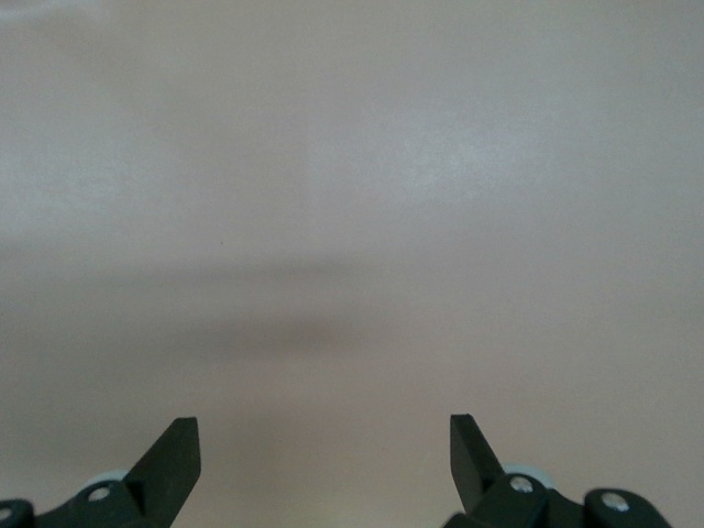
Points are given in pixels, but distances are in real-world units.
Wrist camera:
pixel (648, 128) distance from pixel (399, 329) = 0.43 m.
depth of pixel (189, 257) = 0.62 m.
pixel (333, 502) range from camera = 0.66 m.
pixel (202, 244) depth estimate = 0.62 m.
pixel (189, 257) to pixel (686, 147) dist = 0.70 m.
